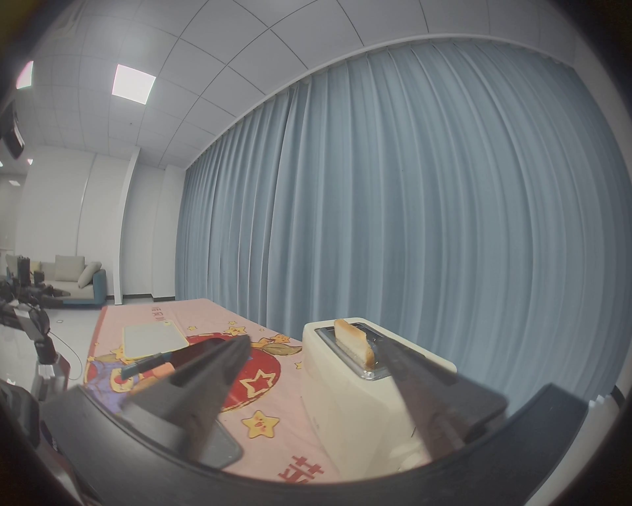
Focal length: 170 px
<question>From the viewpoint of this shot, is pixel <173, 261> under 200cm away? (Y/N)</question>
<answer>N</answer>
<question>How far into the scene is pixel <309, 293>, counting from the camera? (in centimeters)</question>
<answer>Maybe 114cm.</answer>
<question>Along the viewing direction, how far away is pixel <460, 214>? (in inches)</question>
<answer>That's 26in.</answer>
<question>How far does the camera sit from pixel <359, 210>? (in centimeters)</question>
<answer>About 96cm from the camera.</answer>
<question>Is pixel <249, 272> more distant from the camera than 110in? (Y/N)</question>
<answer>N</answer>
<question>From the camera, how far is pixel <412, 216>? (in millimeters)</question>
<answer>That's 813mm.</answer>
